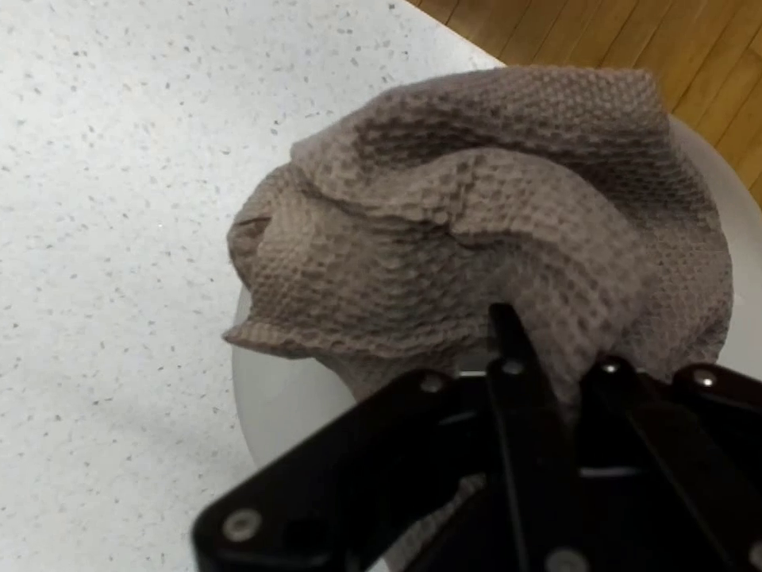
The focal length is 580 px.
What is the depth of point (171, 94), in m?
0.258
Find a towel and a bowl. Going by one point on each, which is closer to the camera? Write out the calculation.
Towel: at (417, 237), depth ≈ 15.4 cm
Bowl: at (760, 301), depth ≈ 24.9 cm
Compare the depths: 15.4 < 24.9
Answer: towel
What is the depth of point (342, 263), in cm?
16.0
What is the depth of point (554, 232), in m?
0.146
